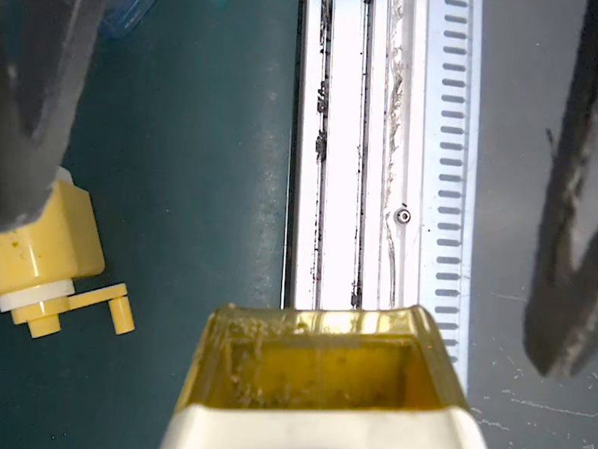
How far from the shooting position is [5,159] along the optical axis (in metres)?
0.09

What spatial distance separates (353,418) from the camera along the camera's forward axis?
7.2 centimetres

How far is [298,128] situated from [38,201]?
0.28m

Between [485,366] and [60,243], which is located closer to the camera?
[60,243]

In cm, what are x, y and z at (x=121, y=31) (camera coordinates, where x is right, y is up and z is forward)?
(-11.5, 11.7, 34.9)

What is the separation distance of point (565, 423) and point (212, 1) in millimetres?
377

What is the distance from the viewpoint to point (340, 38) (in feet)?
1.22

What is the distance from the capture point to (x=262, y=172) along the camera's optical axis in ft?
1.17

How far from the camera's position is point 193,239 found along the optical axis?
34.7 cm

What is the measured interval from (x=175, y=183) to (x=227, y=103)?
0.204ft

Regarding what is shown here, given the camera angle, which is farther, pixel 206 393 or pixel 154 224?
pixel 154 224

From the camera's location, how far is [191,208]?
34.9cm

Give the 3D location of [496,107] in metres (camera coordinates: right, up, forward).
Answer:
(0.146, 0.080, 0.378)

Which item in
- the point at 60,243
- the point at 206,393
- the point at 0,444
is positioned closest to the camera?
the point at 206,393

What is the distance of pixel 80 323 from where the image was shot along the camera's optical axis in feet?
1.09

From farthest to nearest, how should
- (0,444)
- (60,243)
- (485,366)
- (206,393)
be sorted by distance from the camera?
(485,366)
(0,444)
(60,243)
(206,393)

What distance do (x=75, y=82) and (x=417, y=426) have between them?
0.08 meters

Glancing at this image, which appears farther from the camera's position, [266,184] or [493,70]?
[493,70]

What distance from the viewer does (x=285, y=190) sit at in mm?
358

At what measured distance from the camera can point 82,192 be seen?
0.32 m

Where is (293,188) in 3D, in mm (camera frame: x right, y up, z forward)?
(-3, 23, 361)

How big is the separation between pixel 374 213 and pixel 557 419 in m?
0.20

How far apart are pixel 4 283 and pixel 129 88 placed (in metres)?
0.15
